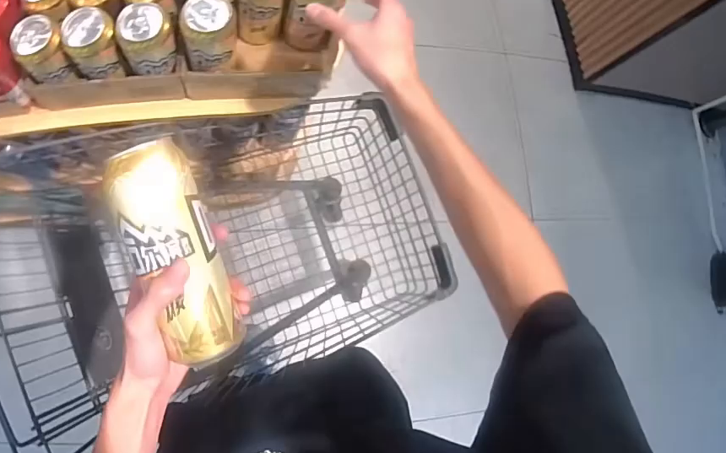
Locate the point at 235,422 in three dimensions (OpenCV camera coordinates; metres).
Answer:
(-0.132, 0.208, 0.511)

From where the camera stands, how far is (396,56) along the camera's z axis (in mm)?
464

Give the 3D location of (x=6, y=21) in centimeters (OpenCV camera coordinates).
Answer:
(-40.9, -26.3, 47.8)

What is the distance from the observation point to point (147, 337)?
34.1 centimetres

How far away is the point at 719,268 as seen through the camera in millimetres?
1704

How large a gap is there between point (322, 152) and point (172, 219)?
2.320 feet

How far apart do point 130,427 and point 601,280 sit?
5.994 feet

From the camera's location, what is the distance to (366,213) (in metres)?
1.037

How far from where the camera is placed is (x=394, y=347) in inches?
59.54

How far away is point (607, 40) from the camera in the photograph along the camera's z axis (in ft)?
4.701

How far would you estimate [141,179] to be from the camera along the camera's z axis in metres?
0.329

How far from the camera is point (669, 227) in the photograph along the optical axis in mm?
1716

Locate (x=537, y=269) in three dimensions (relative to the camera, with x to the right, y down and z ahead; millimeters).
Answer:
(147, 33, 416)

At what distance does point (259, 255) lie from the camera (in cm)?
102.1
